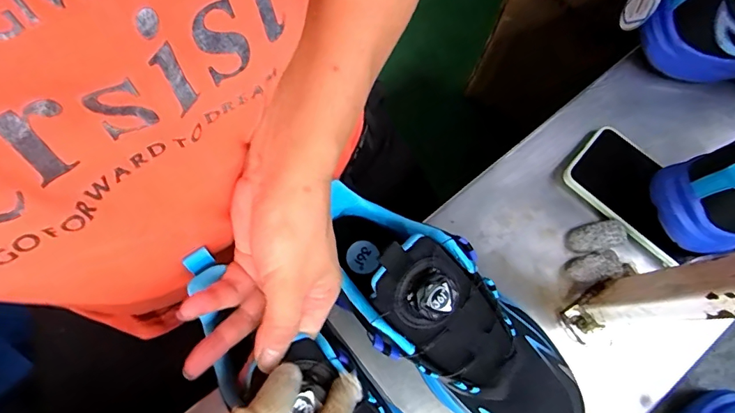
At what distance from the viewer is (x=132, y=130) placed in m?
0.18

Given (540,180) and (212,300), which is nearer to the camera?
(212,300)

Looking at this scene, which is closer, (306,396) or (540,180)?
(306,396)

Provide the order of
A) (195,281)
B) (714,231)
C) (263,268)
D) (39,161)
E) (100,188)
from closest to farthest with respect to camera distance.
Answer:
(39,161), (100,188), (263,268), (195,281), (714,231)

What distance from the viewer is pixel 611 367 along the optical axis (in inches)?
15.21

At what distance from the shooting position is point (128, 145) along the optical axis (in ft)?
0.61

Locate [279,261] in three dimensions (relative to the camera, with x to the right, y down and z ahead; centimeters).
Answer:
(-4.7, 2.9, 24.4)

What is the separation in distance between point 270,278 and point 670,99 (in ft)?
1.54

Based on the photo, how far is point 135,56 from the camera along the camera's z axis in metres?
0.15

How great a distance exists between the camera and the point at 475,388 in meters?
0.31

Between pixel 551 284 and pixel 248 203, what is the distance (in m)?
0.28

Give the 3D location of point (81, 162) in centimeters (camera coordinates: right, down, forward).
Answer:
(-11.0, -1.7, 17.6)

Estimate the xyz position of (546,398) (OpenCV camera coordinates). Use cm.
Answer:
(12.7, 13.7, 32.7)

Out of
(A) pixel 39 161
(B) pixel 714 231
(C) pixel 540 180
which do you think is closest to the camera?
(A) pixel 39 161

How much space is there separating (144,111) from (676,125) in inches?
19.99

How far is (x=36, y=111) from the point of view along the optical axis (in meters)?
0.15

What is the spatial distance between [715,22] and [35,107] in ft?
1.69

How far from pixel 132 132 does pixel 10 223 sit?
0.173 feet

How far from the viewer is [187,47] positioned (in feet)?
0.55

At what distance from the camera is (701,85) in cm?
48.4

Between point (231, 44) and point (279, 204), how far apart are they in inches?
3.47

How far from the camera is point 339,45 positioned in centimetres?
25.1

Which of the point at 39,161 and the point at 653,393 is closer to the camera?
the point at 39,161
